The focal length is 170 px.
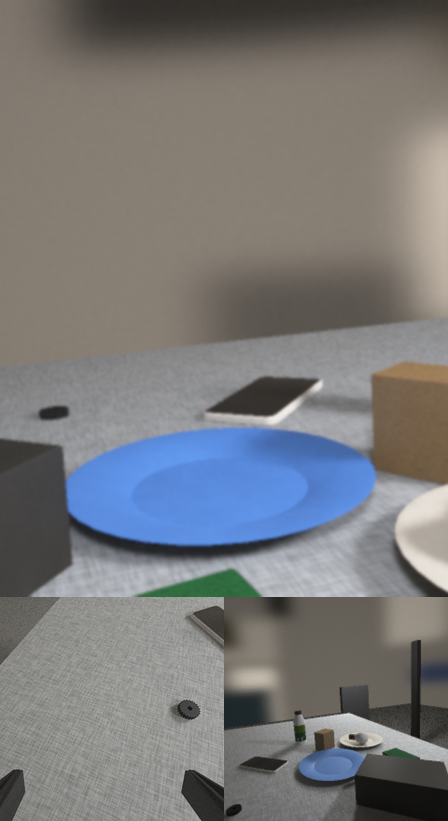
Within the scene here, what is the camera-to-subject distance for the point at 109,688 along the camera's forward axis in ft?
0.874

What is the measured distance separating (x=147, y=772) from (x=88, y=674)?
0.167 m

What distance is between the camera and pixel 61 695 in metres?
0.247

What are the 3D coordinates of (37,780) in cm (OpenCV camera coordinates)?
(-8.7, 8.4, 18.9)

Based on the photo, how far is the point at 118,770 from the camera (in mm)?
211

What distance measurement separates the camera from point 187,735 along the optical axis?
249 mm

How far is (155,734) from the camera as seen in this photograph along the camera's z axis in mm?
242

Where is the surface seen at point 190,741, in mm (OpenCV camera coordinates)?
(102, 42, 245)

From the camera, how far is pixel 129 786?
205 millimetres

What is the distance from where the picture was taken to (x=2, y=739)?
203 mm

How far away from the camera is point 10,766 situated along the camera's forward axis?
19.0cm

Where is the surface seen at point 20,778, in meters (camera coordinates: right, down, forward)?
(-0.048, 0.036, 0.082)

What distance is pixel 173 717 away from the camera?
259 millimetres

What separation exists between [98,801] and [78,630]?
0.292 meters

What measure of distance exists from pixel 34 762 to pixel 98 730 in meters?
0.091

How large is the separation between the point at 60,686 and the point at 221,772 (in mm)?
243
